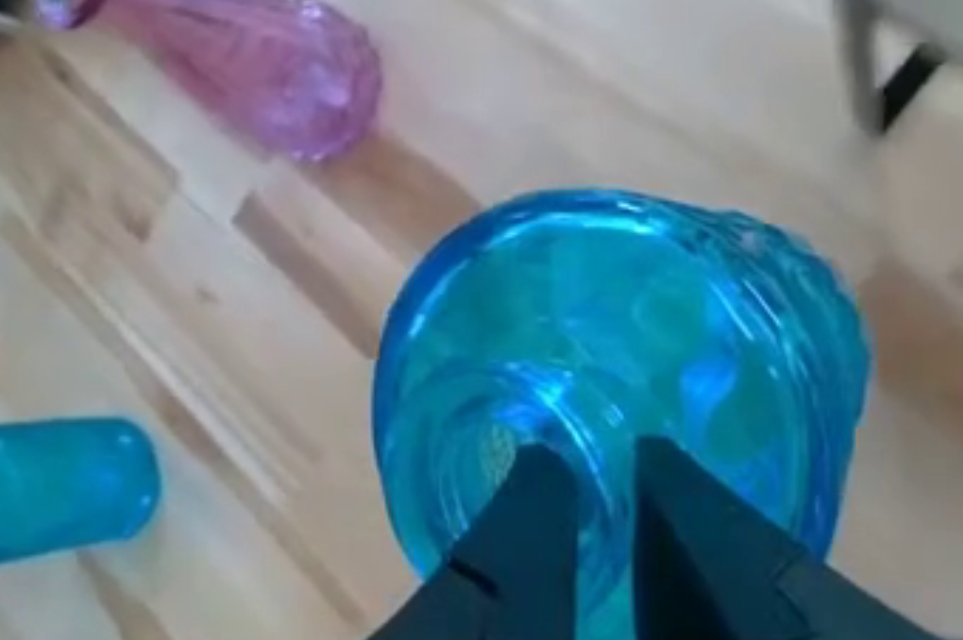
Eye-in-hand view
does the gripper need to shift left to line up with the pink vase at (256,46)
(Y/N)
Y.
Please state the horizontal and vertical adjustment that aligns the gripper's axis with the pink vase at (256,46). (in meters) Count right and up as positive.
[-0.115, 0.031]
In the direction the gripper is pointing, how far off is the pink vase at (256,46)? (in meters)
0.292
